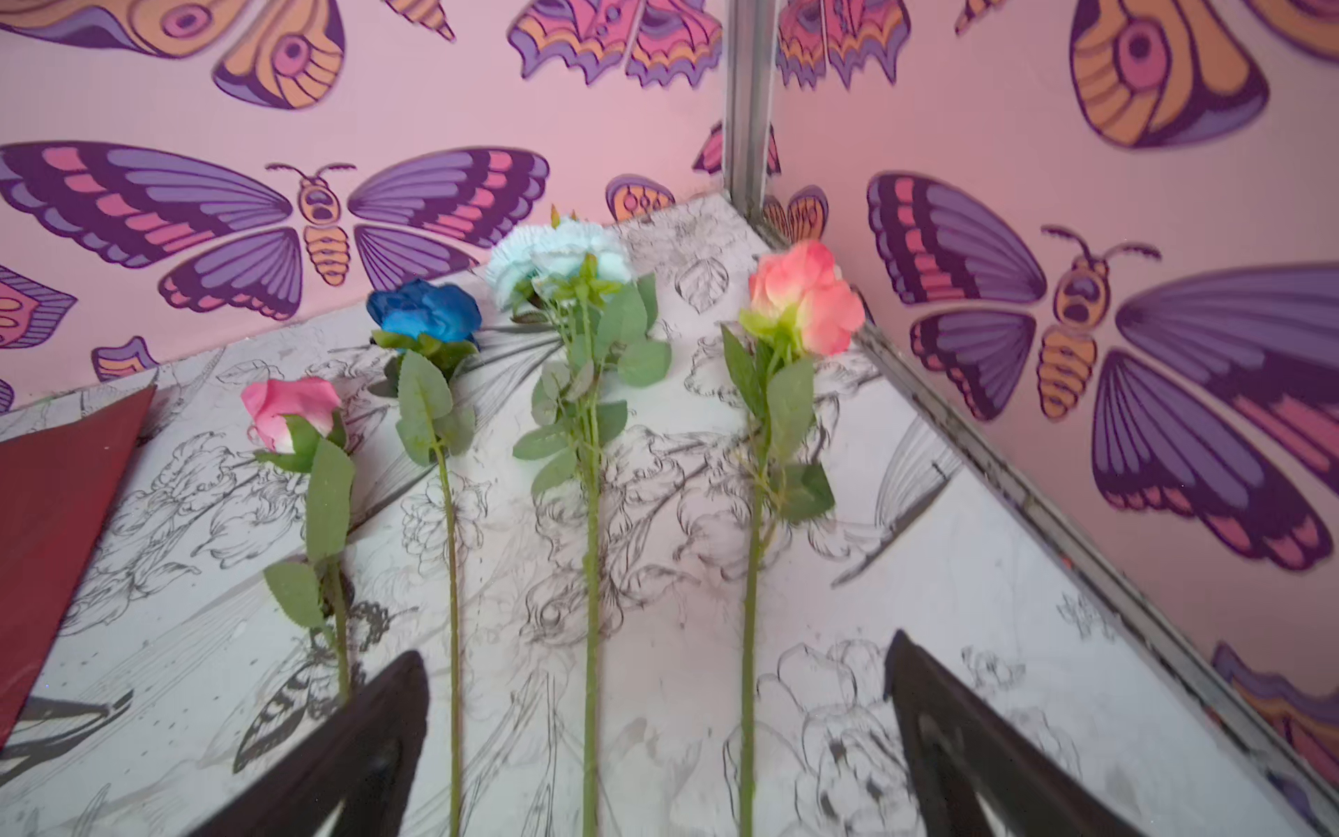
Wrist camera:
**Question:** Let's figure out how wide the blue rose @ (415, 309) is.
A. 0.019 m B. 0.033 m
**Answer:** B. 0.033 m

**Question:** What's the range from the camera to the blue rose @ (415, 309)?
A. 0.162 m B. 0.626 m C. 0.319 m
**Answer:** C. 0.319 m

